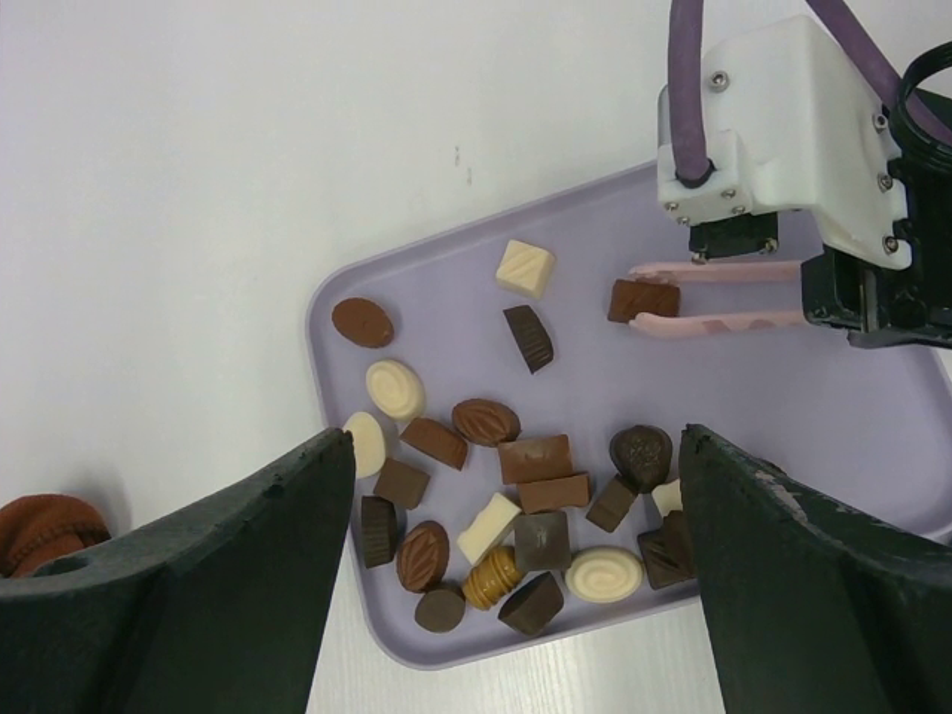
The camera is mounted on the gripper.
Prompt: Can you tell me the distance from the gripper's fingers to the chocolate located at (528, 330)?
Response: ~19.1 cm

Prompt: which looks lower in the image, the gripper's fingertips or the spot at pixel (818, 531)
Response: the spot at pixel (818, 531)

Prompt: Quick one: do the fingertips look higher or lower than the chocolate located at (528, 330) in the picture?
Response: lower

